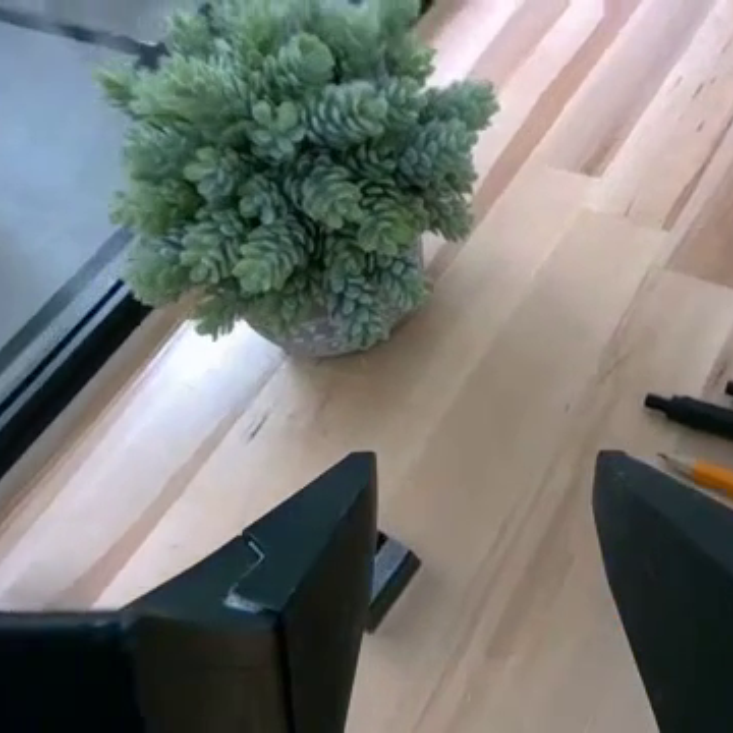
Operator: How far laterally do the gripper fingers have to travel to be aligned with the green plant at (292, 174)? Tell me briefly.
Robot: 6.0 cm left or so.
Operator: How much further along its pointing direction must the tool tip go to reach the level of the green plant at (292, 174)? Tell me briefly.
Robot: 13.6 cm from the fingertips.
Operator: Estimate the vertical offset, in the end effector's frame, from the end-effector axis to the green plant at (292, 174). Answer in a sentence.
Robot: Go 4.2 cm up.
